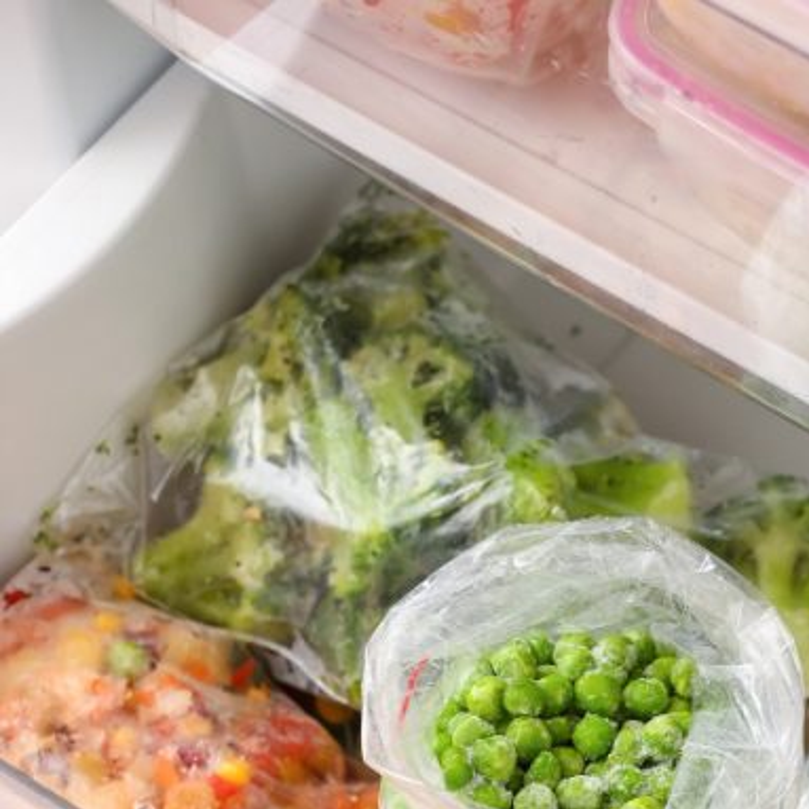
Is the breadth of the bag of frozen broccoli at (351, 448) smaller than 0.09 m?
No
camera to the bag of frozen broccoli at (351, 448) distance pls
It's about 1.20 m away.
